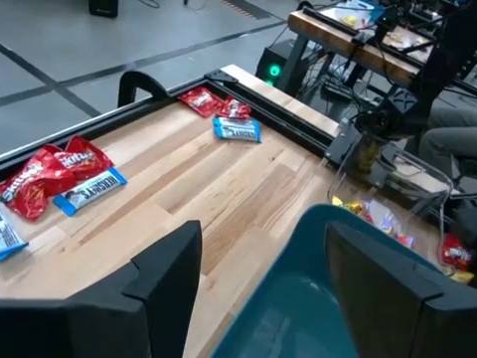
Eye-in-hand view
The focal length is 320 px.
To reach the tub seen at (300,299), the hand has to go right.
In this image, the depth of the tub seen at (300,299) is roughly 40.3 cm.
